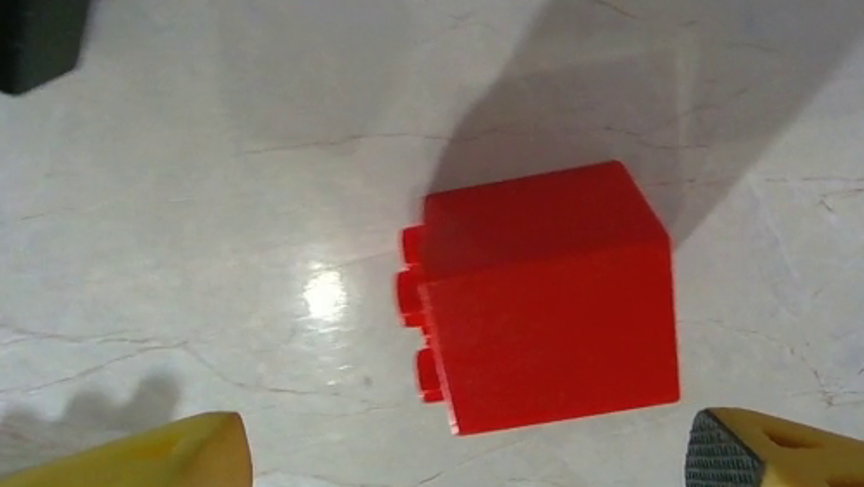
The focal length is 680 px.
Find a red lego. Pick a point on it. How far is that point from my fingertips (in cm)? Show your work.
Where the fingertips would meet: pixel (470, 448), depth ≈ 9.3 cm
Red lego: pixel (534, 283), depth ≈ 10.3 cm
Forward = object depth - fingertip depth = 10.3 - 9.3 = 1.0 cm
Right of the fingertips ≈ 1.0 cm
Down from the fingertips ≈ -2.1 cm
Straight-line distance = √(forward² + right² + down²) = √(1.0² + 1.0² + (-2.1)²) = 2.5 cm
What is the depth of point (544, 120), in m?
0.125
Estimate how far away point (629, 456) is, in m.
0.158
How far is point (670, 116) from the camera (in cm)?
12.5
